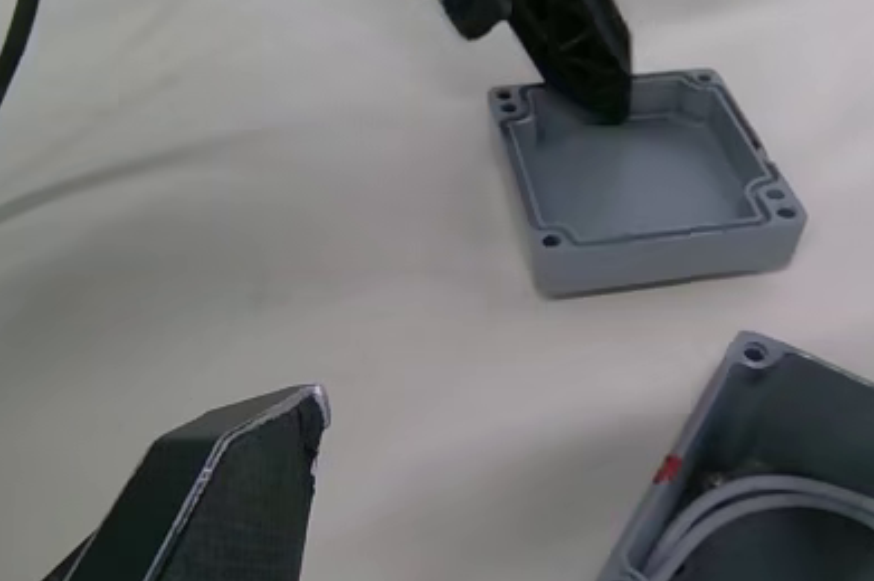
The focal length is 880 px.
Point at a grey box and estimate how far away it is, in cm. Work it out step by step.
Position in the image: (665, 197)
Endpoints: (516, 194), (774, 163)
Size in pixels = √((774 − 516)² + (194 − 163)²) = 260 px
Actual size ≈ 7.4 cm
Distance = focal length × actual size ÷ size in pixels = 880 × 7.4 ÷ 260 = 25.0 cm
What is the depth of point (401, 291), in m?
0.233
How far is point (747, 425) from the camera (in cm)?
19.4
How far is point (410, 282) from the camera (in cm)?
23.5
